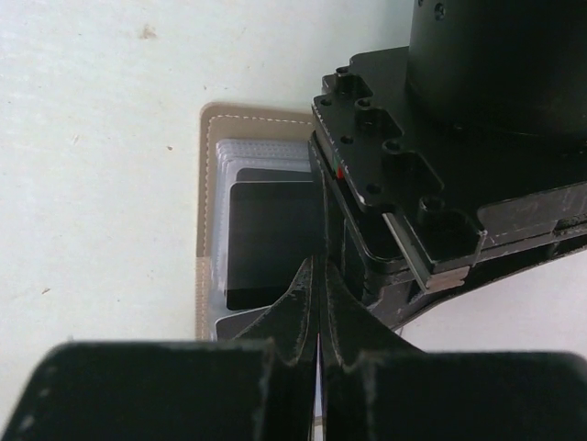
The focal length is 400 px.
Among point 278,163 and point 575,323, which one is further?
point 575,323

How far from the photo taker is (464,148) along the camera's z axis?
0.088 meters

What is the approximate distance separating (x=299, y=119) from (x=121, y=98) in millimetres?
61

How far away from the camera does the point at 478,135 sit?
87mm

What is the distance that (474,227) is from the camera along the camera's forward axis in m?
0.074

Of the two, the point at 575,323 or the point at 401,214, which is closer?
the point at 401,214

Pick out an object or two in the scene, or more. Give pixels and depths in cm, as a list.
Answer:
- open tan-edged card holder (211, 202): 14.8 cm
- dark card (270, 231): 14.5 cm

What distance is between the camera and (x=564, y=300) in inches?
10.16

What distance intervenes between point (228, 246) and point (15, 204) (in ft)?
0.225

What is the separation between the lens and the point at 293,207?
0.145 meters

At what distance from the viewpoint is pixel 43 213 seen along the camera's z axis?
5.35 inches

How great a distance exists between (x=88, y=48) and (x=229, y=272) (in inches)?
3.32

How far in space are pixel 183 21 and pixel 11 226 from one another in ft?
0.285

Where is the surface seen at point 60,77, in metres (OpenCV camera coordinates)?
(-0.070, -0.043, 0.124)

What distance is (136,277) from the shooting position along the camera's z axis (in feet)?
0.505

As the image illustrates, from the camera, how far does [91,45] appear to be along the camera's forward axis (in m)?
0.123

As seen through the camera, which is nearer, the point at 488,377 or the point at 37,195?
the point at 488,377

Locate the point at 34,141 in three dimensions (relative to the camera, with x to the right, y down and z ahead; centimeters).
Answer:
(-8.0, -2.4, 12.8)
